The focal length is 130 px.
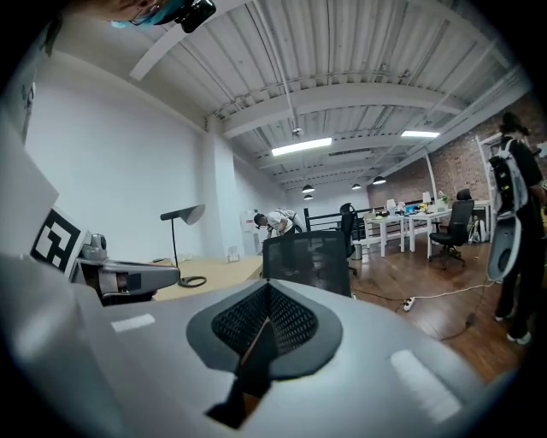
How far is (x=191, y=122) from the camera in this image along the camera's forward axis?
1437 mm

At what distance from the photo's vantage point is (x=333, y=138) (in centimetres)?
304.7

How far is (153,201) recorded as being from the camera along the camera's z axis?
41.49 inches

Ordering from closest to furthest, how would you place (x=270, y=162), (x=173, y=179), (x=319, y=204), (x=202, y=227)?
(x=173, y=179), (x=202, y=227), (x=270, y=162), (x=319, y=204)

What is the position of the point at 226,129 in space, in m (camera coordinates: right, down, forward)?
(-0.759, -1.465, 1.897)

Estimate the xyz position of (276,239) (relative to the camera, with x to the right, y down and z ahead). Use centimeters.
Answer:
(3.0, 15.2, 80.1)

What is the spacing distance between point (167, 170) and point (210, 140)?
874 mm

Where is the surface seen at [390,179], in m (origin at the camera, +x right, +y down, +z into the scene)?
(4.714, -1.454, 3.970)

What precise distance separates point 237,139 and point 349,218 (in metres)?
2.76

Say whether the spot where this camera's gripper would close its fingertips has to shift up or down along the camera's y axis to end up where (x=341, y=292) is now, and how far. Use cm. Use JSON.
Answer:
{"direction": "down", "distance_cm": 33.1}

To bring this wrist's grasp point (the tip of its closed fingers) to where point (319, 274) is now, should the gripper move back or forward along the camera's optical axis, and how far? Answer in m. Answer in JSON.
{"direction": "forward", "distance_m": 0.526}

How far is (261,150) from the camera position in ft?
10.95

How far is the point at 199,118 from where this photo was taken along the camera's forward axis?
1571mm

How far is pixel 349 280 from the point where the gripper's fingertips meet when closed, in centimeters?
65.9

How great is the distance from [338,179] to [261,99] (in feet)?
13.39

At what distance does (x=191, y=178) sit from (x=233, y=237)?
41.63 inches

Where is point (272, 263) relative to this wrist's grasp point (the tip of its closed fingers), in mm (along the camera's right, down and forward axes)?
(10, 231, 642)

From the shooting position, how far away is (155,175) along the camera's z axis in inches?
42.62

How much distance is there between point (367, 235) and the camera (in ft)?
9.56

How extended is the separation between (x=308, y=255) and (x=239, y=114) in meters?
2.36

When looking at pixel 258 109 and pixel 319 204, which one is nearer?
pixel 258 109

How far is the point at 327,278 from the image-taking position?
605mm

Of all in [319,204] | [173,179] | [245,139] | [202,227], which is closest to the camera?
[173,179]

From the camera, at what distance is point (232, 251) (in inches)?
44.16

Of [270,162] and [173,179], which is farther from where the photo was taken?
[270,162]

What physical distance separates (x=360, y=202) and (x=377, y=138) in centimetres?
240.0
